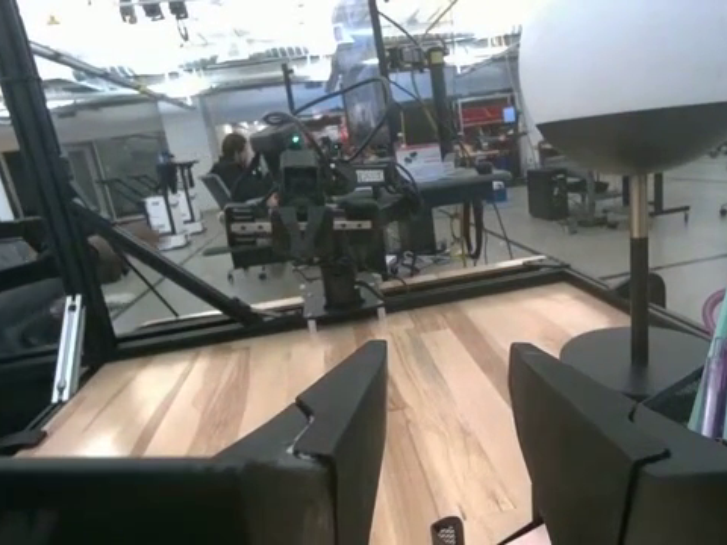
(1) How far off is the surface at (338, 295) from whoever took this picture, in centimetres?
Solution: Approximately 76.6 centimetres
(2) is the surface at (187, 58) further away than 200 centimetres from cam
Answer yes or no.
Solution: Yes
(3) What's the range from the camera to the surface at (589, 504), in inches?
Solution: Approximately 2.7 inches
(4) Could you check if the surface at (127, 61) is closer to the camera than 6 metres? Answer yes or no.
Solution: Yes
